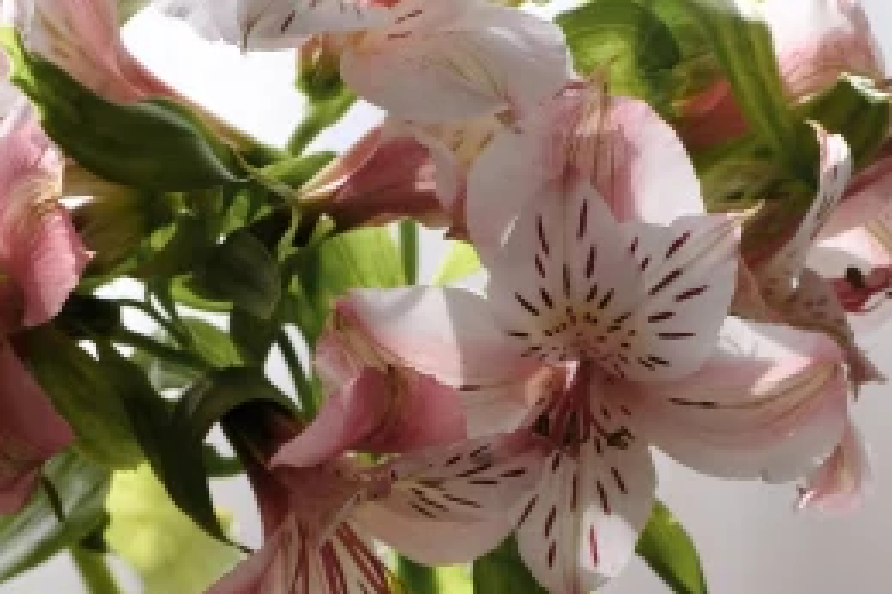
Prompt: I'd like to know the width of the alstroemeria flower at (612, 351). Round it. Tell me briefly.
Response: Just about 0.08 m.

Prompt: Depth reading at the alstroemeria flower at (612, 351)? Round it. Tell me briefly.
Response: It's roughly 0.94 m from the lens.

